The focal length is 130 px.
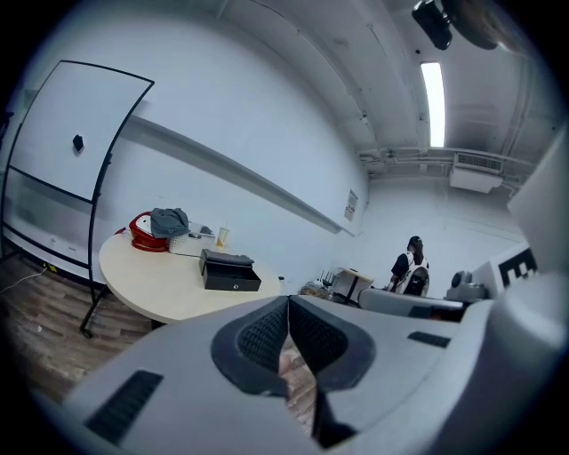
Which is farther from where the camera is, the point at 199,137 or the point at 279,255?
the point at 279,255

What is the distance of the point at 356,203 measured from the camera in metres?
2.51

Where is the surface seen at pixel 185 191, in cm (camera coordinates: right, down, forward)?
(-84.5, -30.6, 94.6)

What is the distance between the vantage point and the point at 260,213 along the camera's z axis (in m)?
1.44

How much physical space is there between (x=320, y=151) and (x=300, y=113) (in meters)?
0.56

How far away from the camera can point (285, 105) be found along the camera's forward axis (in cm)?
119.0

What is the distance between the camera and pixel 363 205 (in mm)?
2719

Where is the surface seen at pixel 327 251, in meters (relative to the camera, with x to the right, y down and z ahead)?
(0.755, 0.424, 2.383)

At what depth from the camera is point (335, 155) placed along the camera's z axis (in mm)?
1857

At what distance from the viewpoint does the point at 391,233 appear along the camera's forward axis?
224.8 cm

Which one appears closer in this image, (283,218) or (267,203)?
(267,203)

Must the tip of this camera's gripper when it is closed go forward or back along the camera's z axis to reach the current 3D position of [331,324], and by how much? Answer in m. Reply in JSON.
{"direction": "back", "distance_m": 0.047}

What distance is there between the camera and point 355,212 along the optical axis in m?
2.51

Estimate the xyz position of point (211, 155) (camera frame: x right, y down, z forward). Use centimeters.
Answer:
(-65.8, -63.9, 99.6)

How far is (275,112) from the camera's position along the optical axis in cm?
114.0

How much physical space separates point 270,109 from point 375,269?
3.01 meters

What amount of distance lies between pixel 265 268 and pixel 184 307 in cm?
62.7

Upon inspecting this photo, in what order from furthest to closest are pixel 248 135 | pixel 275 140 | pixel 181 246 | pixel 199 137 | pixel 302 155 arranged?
pixel 302 155, pixel 275 140, pixel 248 135, pixel 199 137, pixel 181 246

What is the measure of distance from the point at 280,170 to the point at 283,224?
0.65 metres

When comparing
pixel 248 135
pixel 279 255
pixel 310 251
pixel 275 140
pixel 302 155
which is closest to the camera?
pixel 248 135

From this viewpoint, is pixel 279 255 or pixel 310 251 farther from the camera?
pixel 310 251

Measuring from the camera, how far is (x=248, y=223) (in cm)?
136.5

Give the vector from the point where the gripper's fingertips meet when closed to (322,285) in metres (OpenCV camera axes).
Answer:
(0.562, 0.870, 1.895)

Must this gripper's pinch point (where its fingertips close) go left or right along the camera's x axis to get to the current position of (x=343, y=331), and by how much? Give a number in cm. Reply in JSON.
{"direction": "right", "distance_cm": 2.1}

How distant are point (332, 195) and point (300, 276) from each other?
135.0cm

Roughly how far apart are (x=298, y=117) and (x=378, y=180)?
2443 mm

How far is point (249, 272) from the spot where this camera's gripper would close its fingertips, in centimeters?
60.1
